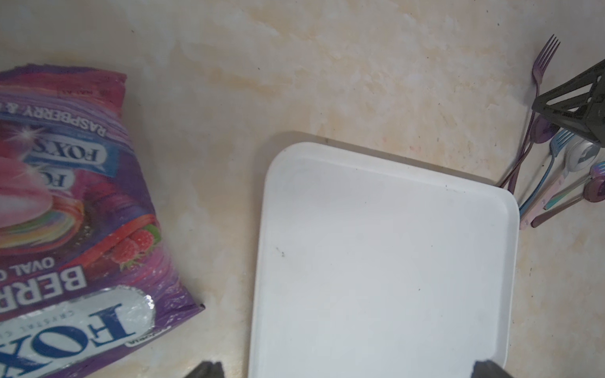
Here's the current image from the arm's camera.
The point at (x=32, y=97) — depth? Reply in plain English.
The point at (x=32, y=97) sits about 16.0 cm away.
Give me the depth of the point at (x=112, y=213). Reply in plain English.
Estimated at 15.6 cm.
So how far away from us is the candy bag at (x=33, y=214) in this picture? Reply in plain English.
The depth is 14.7 cm.
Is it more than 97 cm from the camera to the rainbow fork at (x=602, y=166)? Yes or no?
No
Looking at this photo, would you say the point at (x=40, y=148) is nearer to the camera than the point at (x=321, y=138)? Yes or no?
Yes
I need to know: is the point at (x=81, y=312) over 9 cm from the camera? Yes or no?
Yes
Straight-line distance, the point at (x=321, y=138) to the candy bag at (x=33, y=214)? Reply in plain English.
roughly 17.7 cm
